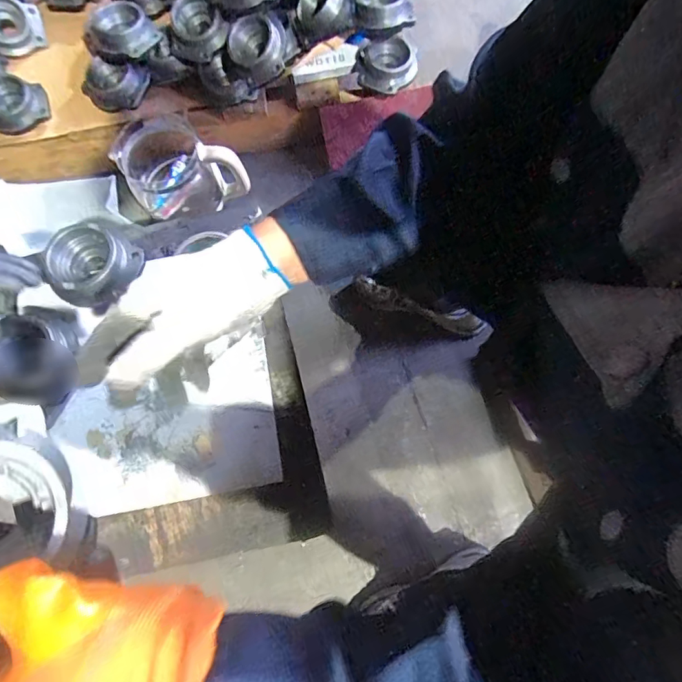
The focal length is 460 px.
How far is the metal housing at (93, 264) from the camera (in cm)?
55.3
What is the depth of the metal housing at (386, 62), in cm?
82.3
